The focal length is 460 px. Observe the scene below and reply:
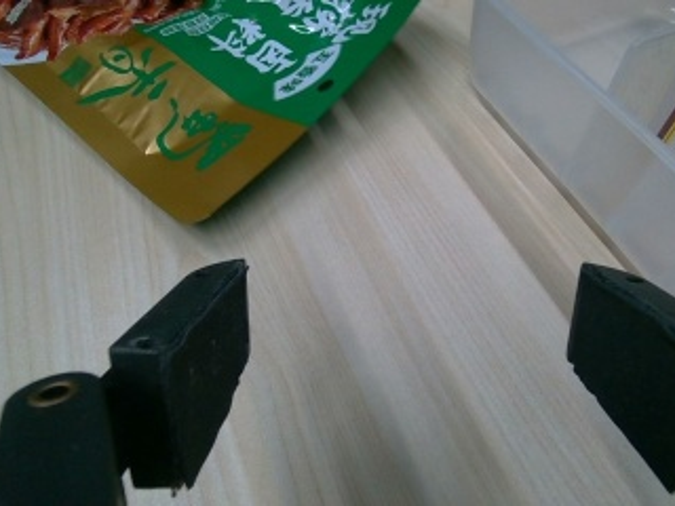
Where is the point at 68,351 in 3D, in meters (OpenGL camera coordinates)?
(-0.089, -0.033, -0.157)

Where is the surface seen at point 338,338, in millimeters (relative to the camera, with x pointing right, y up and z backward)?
(1, -28, -150)

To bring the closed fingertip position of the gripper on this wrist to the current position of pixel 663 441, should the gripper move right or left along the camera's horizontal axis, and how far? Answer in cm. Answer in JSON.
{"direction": "right", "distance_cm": 3.7}

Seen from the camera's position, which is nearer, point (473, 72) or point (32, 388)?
point (32, 388)

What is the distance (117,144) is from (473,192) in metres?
0.15

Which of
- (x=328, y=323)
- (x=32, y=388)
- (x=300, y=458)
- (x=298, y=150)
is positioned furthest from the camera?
(x=298, y=150)

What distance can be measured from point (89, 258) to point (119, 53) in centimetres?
11.2

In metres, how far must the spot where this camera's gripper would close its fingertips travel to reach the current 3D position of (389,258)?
0.05

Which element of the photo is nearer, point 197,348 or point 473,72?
point 197,348

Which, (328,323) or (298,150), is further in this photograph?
(298,150)

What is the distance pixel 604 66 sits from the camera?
212 mm

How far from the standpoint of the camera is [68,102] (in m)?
0.22

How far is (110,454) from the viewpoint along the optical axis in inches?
2.06

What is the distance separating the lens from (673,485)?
6.8 cm

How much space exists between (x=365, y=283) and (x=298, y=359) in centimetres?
3.5

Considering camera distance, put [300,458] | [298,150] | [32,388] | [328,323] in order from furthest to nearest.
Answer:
[298,150] > [328,323] > [300,458] > [32,388]

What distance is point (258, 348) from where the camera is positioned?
15.1cm

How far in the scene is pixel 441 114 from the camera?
20.3 cm

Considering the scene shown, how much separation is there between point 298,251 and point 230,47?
11.6 cm

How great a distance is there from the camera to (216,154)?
0.620 feet

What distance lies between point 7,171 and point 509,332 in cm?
21.4

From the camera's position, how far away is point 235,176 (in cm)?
18.2

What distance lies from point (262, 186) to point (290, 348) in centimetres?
7.1

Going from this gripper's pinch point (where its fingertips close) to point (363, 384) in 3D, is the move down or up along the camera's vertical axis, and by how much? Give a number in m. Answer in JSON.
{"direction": "down", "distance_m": 0.034}

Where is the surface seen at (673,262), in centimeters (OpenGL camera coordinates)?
(10.1, -0.3, -13.0)

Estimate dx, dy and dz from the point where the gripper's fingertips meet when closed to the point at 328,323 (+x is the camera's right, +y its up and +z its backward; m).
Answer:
(-0.019, -0.017, -0.042)

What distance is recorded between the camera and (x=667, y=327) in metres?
0.07
